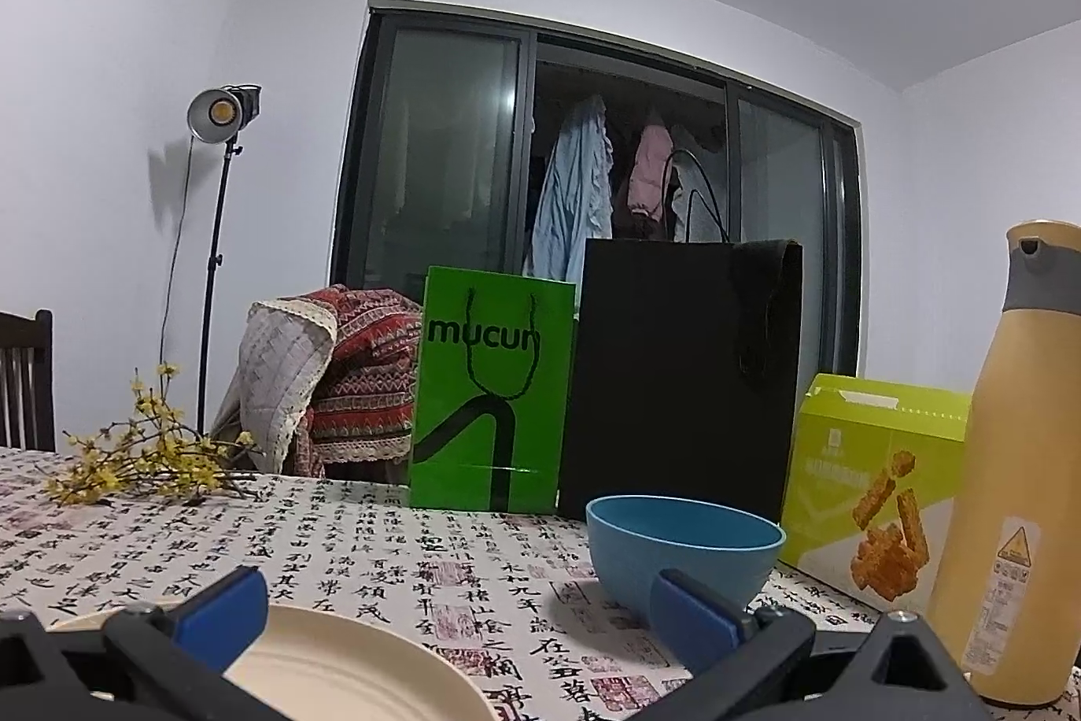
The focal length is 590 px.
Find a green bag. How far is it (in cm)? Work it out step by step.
Location: (496, 338)
Opposite edges: (417, 385), (566, 399)
Apparent size = √((566 − 417)² + (399 − 385)²) = 150 px
Real size ≈ 17.2 cm
Distance = focal length × real size ÷ apparent size = 590 × 17.2 ÷ 150 = 67.7 cm
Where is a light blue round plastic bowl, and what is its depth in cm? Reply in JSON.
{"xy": [644, 547], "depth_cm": 34.7}
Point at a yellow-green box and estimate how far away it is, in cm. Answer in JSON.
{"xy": [876, 458], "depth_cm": 42.2}
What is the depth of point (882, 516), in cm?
40.8
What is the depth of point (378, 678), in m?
0.244
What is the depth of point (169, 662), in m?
0.071
